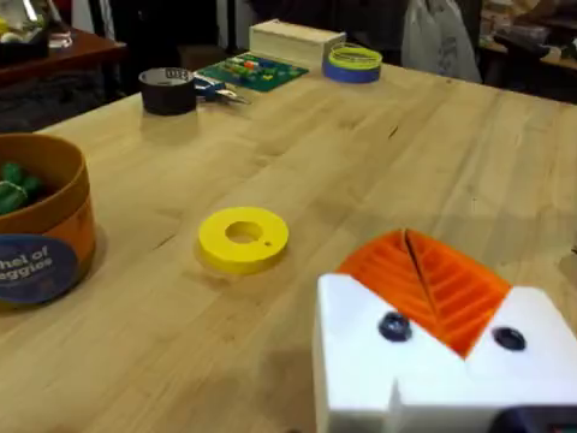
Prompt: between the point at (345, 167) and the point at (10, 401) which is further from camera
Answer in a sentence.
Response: That would be the point at (345, 167).

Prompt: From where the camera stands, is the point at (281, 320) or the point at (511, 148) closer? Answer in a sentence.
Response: The point at (281, 320) is nearer.

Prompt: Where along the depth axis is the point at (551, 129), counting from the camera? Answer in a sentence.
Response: I'd estimate 0.722 m.

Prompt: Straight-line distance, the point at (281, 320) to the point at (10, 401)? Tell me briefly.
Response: Roughly 0.197 m in a straight line.

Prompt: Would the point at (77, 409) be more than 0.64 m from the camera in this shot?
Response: no

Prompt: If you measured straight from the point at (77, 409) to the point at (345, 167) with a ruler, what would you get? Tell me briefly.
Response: Estimated: 0.410 m.

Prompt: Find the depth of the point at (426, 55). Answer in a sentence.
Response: The point at (426, 55) sits about 1.348 m away.

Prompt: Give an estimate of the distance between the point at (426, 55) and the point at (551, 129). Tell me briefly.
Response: Looks like 0.717 m.

